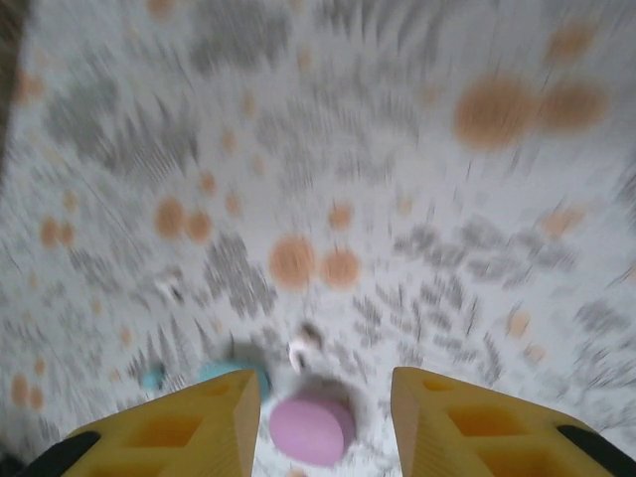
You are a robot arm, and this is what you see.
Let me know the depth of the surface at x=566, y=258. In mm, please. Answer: 217 millimeters.
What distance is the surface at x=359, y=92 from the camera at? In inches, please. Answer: 11.3 inches.
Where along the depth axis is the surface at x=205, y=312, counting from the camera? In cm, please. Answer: 34.3 centimeters.
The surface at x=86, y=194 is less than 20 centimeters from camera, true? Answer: Nope.
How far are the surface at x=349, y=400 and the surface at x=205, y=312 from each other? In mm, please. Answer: 149 millimeters.
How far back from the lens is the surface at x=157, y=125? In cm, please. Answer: 39.2 centimeters.
